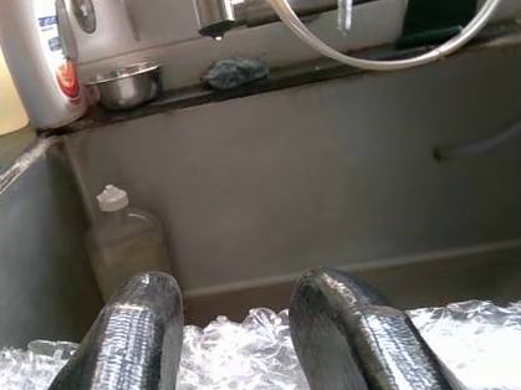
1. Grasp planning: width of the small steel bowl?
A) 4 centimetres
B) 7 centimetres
A
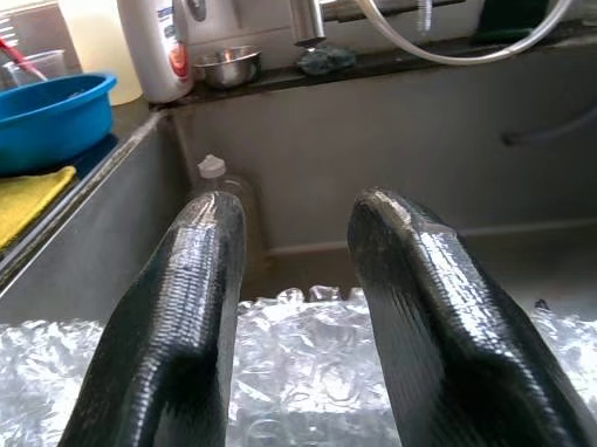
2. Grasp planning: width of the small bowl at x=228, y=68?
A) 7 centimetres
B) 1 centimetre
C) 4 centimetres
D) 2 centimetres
A
